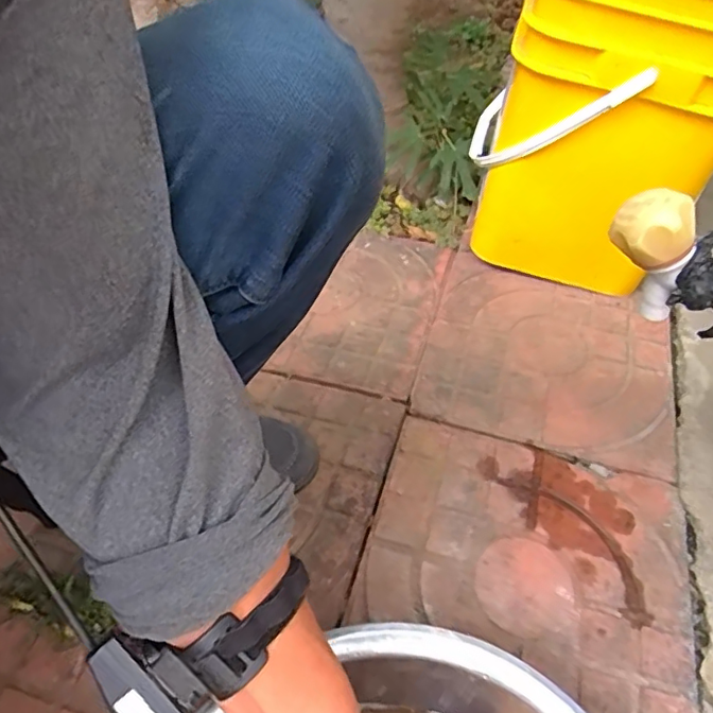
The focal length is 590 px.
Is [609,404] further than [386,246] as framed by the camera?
No

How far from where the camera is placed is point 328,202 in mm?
283

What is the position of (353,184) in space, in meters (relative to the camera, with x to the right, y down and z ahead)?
(-0.001, -0.084, 0.284)

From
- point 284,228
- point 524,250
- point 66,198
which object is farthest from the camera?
point 524,250

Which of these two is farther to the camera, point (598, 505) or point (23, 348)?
point (598, 505)

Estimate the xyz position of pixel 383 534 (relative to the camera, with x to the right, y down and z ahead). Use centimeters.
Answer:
(2.7, 16.6, 56.4)

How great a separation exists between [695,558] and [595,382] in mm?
212

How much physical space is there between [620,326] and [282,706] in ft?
2.01

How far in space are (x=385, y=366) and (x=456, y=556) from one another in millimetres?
237

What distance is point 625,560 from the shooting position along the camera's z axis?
1.802 ft

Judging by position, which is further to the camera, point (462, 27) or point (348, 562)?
point (462, 27)

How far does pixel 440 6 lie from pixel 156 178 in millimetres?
1724

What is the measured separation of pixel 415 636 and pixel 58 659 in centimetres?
29.4

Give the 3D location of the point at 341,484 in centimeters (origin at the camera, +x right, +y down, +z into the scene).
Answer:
(-1.4, 12.8, 60.7)

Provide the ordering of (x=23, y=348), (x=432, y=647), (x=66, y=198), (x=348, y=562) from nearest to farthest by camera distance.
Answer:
1. (x=66, y=198)
2. (x=23, y=348)
3. (x=432, y=647)
4. (x=348, y=562)

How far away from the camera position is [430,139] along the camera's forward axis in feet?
2.96

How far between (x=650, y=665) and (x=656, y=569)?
8.7 cm

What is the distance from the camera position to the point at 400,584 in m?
0.54

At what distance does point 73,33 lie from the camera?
0.21 meters

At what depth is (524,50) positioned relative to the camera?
598 mm

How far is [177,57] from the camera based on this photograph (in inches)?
10.39

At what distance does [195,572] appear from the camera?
0.29 metres

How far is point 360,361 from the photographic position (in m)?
0.71
